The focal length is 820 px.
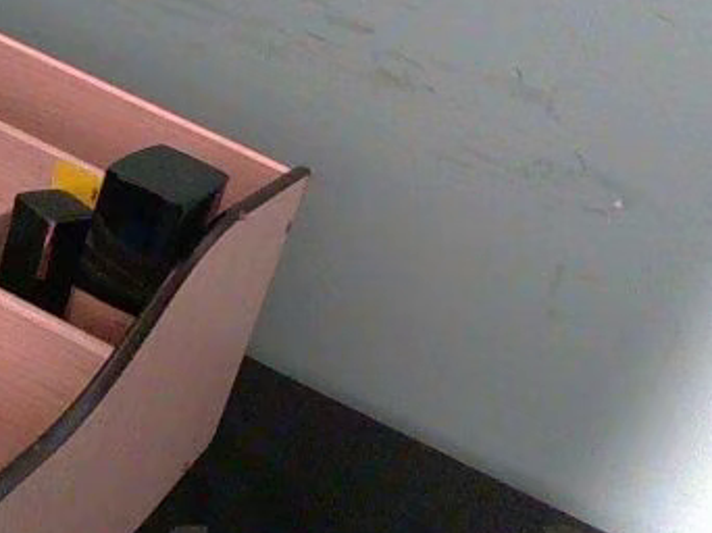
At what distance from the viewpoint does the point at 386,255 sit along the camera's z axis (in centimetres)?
42.0

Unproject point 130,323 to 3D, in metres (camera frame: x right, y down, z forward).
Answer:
(-0.068, 0.017, 0.244)

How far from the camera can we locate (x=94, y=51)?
1.399 ft

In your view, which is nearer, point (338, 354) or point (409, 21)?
point (409, 21)

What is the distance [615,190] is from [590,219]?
0.69 inches

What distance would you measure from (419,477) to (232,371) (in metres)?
0.116

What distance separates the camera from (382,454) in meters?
0.408

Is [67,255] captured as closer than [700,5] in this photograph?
Yes

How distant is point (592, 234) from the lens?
0.390 metres

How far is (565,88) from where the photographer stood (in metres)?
0.372

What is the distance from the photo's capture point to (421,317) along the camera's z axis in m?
0.426

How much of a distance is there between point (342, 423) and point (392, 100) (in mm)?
164

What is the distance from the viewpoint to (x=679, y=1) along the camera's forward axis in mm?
350

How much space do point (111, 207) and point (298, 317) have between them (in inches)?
8.67

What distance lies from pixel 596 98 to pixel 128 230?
22.9 cm

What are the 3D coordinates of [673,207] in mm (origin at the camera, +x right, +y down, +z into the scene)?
(144, -27, 376)

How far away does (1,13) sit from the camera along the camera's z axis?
17.08 inches

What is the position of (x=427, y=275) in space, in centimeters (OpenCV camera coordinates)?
(3.6, 0.5, 41.8)

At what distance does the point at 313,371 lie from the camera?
0.454 metres

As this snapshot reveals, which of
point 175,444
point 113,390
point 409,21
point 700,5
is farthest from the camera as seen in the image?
point 409,21

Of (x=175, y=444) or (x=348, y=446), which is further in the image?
(x=348, y=446)

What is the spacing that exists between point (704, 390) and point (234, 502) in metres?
0.232

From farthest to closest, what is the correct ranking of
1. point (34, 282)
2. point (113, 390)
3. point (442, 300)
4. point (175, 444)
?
point (442, 300)
point (175, 444)
point (34, 282)
point (113, 390)
